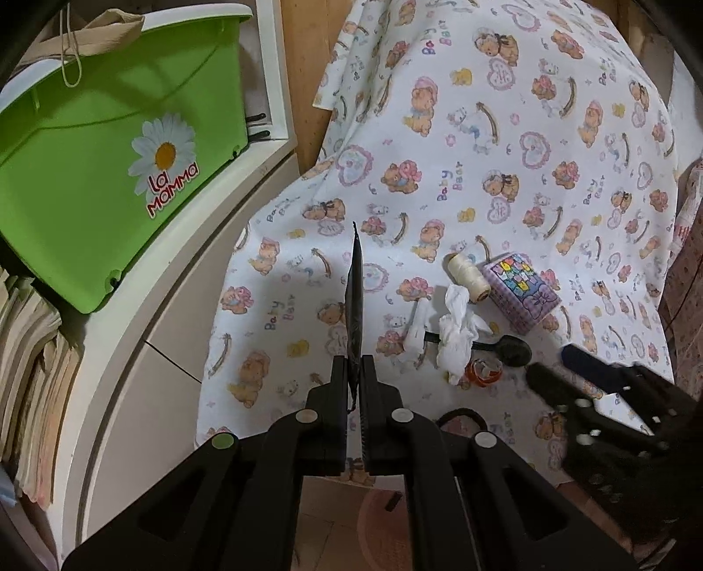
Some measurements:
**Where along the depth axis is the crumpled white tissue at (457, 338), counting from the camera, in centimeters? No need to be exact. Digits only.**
19

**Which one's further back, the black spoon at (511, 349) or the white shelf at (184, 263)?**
white shelf

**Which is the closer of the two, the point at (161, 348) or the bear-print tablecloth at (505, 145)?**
bear-print tablecloth at (505, 145)

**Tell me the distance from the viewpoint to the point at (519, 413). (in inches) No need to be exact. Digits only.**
7

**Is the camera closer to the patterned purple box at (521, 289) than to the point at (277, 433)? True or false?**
false

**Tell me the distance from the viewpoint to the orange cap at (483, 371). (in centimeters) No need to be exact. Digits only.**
19

